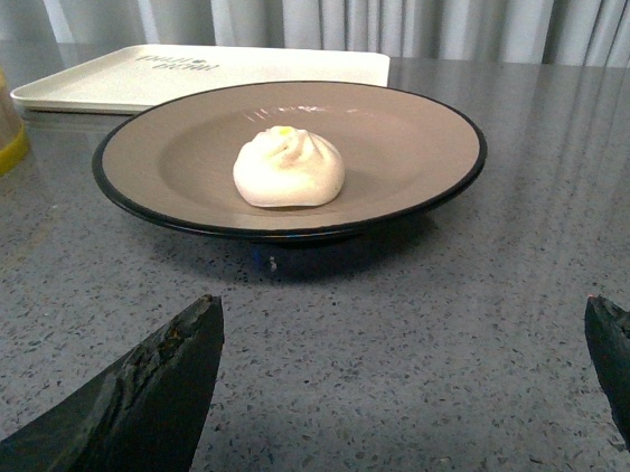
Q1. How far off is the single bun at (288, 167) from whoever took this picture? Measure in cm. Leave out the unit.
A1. 22.3

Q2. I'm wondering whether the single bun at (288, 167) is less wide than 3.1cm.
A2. no

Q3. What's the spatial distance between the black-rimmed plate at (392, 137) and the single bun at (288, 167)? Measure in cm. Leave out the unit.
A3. 11.3

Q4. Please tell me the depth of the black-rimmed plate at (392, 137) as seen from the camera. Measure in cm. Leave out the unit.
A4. 31.5

